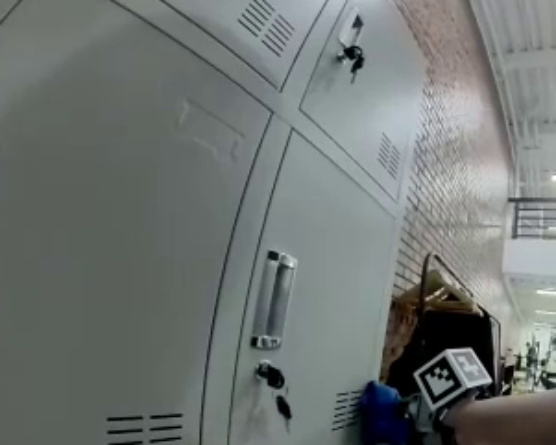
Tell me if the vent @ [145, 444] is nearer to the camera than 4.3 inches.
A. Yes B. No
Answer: B
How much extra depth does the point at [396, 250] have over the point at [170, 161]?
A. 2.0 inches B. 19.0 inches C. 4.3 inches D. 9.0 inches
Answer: D
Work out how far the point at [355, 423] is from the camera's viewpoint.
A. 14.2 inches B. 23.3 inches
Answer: A
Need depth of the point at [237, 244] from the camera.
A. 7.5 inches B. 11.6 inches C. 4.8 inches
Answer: B
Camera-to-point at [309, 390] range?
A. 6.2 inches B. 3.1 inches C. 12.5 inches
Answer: C
